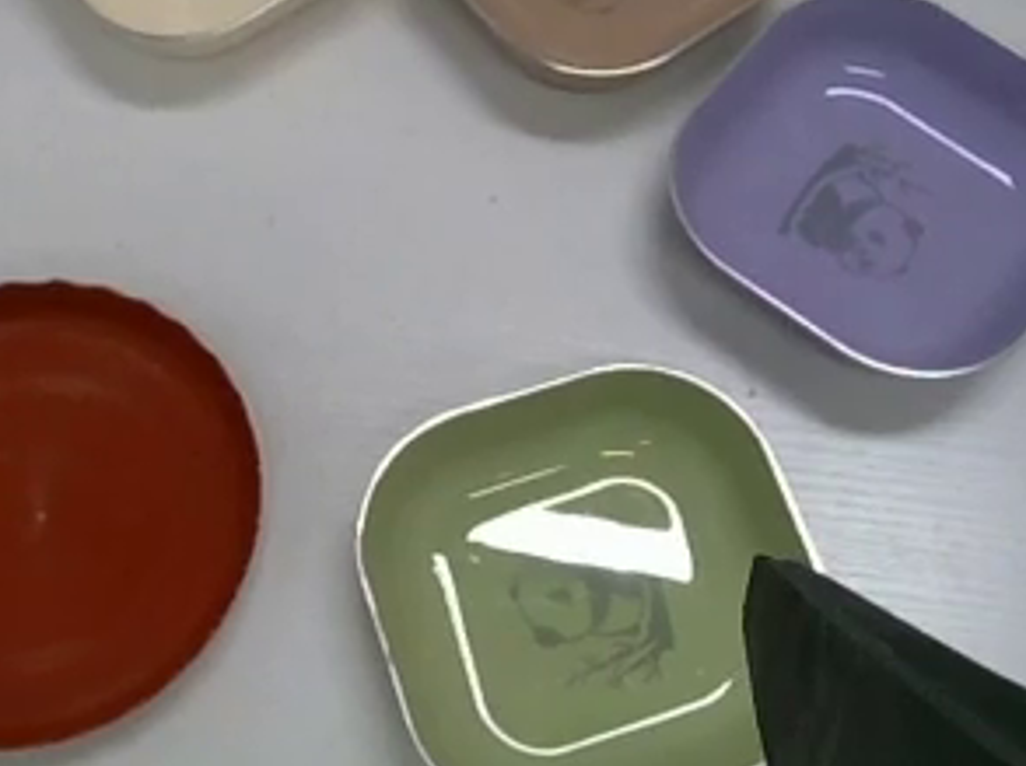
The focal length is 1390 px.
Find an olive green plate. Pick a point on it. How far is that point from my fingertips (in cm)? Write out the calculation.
Where the fingertips would meet: pixel (346, 598), depth ≈ 14.9 cm
Olive green plate: pixel (565, 533), depth ≈ 49.2 cm
Forward = object depth − fingertip depth = 49.2 − 14.9 = 34.3 cm
Right of the fingertips ≈ 6.6 cm
Down from the fingertips ≈ 2.1 cm
Straight-line distance = √(forward² + right² + down²) = √(34.3² + 6.6² + 2.1²) = 35.0 cm
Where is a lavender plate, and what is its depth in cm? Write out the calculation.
Pixel: (891, 173)
Edges: (799, 323), (987, 40)
Apparent size = √((987 − 799)² + (323 − 40)²) = 340 px
Real size ≈ 13.4 cm
Depth = focal length × real size ÷ apparent size = 1390 × 13.4 ÷ 340 = 54.8 cm
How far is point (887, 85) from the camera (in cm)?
54.1
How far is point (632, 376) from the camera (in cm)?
48.3
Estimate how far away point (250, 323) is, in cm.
52.7
